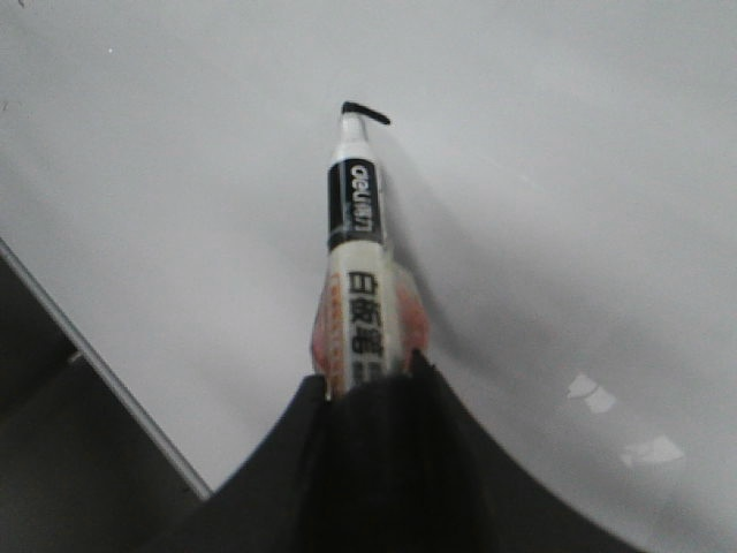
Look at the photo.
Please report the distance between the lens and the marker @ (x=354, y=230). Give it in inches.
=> About 5.5 in
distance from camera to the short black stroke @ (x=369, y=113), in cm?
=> About 17.9 cm
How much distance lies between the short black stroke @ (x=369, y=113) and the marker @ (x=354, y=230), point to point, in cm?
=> About 5.6 cm
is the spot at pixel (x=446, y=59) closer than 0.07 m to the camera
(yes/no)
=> No
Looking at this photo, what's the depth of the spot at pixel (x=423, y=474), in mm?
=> About 77 mm
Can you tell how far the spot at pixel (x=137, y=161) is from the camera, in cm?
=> About 24.8 cm
